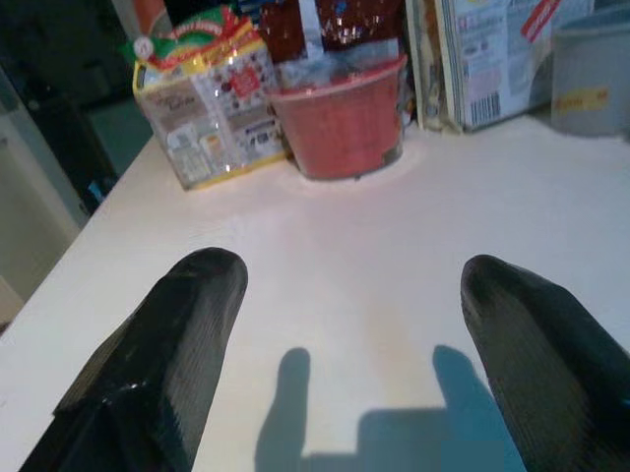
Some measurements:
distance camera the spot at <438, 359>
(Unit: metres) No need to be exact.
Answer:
0.17 metres or so.
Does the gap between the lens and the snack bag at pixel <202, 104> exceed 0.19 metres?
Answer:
yes
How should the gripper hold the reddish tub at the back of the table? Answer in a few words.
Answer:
Gently, by its sides, keeping it level
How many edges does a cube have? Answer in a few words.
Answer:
A cube has twelve edges
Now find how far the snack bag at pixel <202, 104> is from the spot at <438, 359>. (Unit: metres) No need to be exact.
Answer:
It comes to 0.34 metres.
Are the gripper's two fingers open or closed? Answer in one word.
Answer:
Open
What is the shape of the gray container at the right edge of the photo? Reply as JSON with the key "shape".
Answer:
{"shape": "cylindrical"}
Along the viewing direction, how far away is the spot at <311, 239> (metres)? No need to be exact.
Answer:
It's 0.29 metres away.
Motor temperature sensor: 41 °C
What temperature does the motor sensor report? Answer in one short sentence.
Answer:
The motor sensor reads 41 °C.
